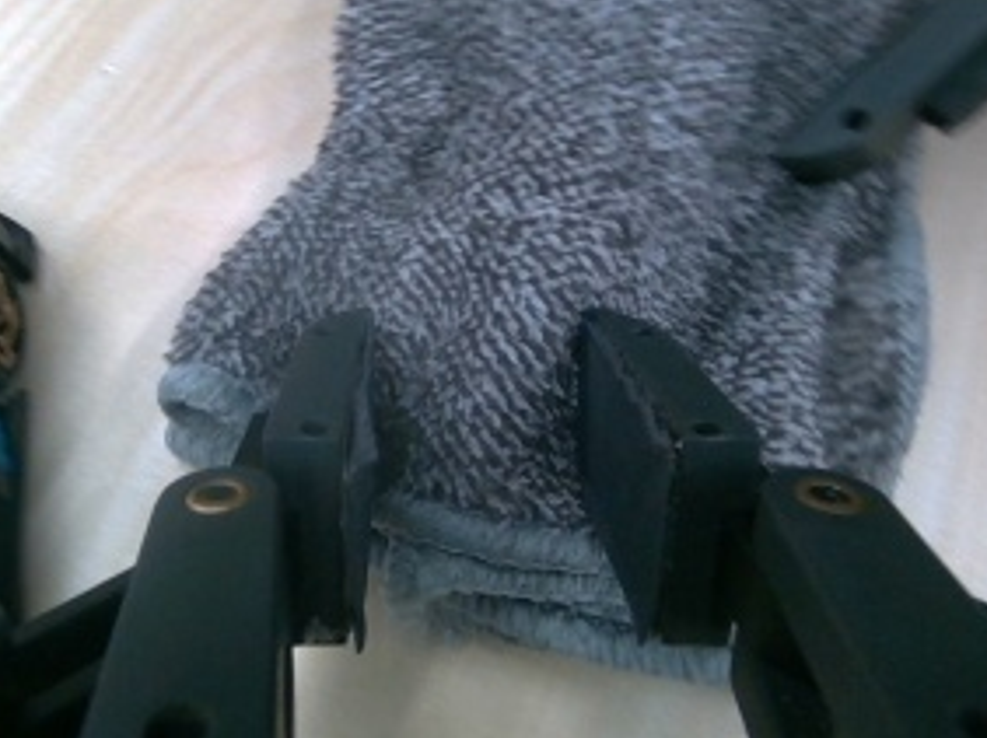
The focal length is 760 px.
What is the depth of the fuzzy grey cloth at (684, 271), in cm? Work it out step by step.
True size ≈ 9.2 cm
Edges: (291, 186), (924, 323)
Size in pixels = √((924 − 291)² + (323 − 186)²) = 648 px
Depth = focal length × true size ÷ size in pixels = 760 × 9.2 ÷ 648 = 10.8 cm
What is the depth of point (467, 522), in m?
0.090
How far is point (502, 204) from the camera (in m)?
0.103
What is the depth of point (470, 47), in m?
0.120
